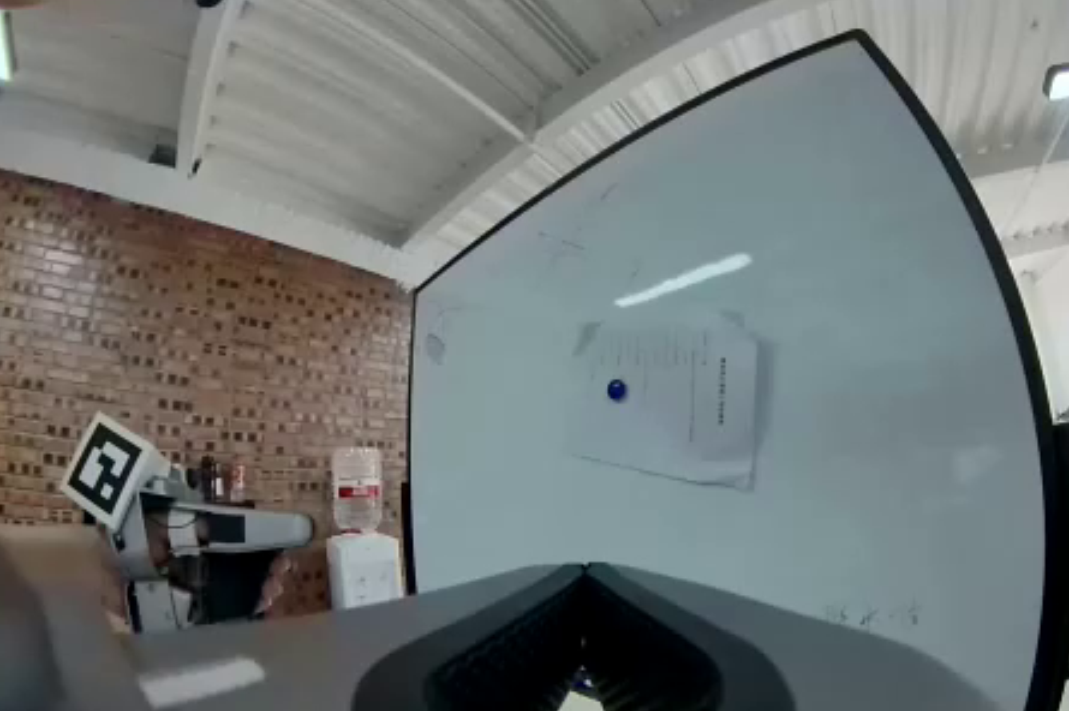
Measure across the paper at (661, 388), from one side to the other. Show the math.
Physical size ≈ 19.6 cm
Opposite edges: (659, 474), (664, 327)
Size in the image = √((664 − 659)² + (474 − 327)²) = 147 px
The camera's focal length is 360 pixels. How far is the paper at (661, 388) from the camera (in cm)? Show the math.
Depth = focal length × physical size ÷ size in the image = 360 × 19.6 ÷ 147 = 48.0 cm
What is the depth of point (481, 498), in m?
0.704
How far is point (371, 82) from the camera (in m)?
1.188
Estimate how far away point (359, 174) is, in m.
1.666
